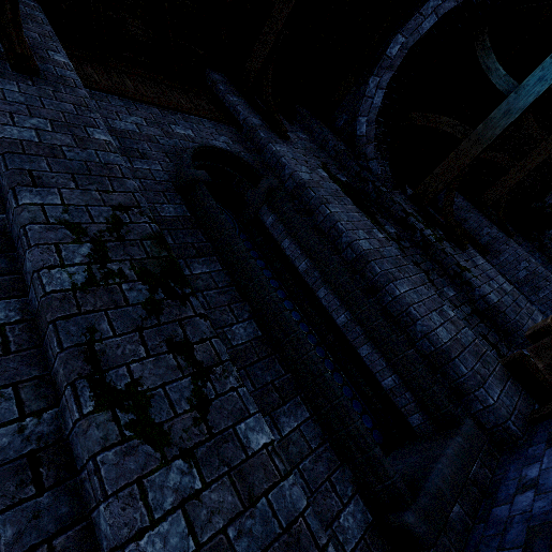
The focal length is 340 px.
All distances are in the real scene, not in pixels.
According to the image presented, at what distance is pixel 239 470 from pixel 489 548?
2060 mm

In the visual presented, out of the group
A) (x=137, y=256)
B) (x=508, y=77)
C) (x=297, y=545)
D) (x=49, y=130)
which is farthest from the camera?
(x=508, y=77)

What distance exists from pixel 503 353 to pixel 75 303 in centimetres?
625

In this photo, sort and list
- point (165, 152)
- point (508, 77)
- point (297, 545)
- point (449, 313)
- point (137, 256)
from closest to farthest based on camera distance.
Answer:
point (297, 545)
point (137, 256)
point (165, 152)
point (449, 313)
point (508, 77)

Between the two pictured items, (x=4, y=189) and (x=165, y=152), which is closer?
(x=4, y=189)

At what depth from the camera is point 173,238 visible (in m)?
3.22

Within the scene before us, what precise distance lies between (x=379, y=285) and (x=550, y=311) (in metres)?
9.54

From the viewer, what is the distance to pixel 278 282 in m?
4.47

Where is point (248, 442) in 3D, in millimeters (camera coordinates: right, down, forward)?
(-169, 955, 2062)

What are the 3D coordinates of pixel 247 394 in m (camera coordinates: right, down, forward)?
(-0.19, 0.75, 2.26)

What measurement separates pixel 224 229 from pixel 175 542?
7.94ft

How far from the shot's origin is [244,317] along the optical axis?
10.1 feet

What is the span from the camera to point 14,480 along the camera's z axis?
1594 mm

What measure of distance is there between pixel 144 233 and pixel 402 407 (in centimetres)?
305

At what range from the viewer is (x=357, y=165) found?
776 cm

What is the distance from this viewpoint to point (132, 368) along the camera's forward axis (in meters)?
1.93

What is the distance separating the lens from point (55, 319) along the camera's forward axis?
186 centimetres

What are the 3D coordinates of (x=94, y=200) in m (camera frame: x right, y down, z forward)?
(-1.42, -0.59, 2.56)

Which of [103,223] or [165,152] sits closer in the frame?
[103,223]

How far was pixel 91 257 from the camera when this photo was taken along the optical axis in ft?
7.31

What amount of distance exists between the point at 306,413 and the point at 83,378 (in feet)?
5.60

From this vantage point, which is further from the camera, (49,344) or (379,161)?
(379,161)

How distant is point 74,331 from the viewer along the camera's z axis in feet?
6.13
